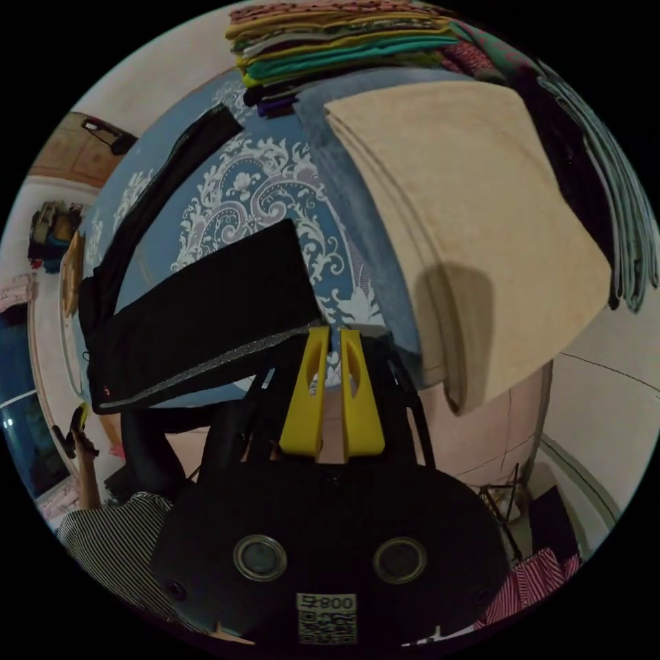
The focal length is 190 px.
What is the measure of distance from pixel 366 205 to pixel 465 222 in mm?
69

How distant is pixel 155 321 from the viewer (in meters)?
0.259

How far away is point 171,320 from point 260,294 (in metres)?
0.177

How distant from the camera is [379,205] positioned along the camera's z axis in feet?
0.342

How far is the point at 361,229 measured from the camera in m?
0.127

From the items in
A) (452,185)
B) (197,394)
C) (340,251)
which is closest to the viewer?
(452,185)

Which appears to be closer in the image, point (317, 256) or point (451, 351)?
point (451, 351)

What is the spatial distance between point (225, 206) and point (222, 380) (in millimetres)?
248

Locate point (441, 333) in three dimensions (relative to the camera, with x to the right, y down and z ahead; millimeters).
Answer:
(70, -2, 107)

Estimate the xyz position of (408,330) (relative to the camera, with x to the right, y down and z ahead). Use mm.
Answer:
(57, -4, 130)

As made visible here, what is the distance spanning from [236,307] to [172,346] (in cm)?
15.5

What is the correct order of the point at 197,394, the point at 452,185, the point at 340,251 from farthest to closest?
the point at 197,394
the point at 340,251
the point at 452,185

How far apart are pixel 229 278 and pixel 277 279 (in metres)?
0.070

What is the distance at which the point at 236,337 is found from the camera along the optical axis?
0.760 ft

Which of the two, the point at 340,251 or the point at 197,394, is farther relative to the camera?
the point at 197,394

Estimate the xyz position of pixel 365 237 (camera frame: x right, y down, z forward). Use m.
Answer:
(0.026, -0.070, 0.126)

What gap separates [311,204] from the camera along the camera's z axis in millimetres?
197

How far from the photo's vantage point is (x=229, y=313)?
230 mm

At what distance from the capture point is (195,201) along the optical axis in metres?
0.218

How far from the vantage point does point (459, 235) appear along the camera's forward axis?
89 mm

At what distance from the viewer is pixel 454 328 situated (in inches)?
3.95

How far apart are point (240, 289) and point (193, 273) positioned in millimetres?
94

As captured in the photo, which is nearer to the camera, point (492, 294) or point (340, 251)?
point (492, 294)
